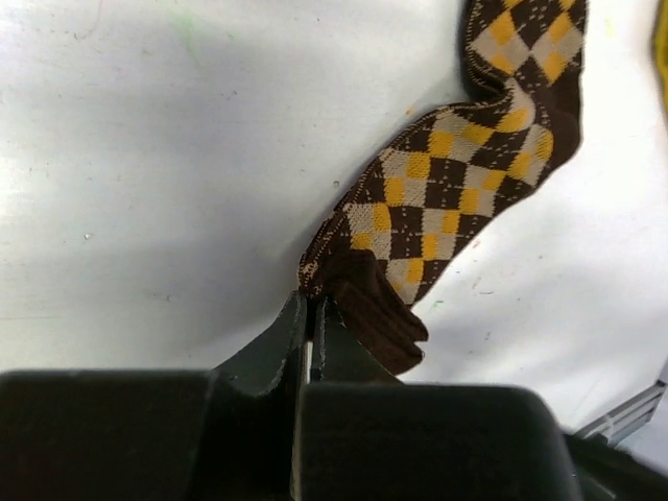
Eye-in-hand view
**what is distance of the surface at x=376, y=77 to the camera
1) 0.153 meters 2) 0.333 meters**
1

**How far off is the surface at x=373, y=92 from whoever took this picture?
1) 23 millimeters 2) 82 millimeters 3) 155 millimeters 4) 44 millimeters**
3

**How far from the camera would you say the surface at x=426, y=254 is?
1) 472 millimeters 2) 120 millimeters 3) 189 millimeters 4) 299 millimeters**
3

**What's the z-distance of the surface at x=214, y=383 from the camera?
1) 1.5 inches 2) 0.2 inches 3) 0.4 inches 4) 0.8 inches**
1

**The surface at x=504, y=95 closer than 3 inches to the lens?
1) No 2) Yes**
1

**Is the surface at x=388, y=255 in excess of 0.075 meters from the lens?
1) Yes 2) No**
1

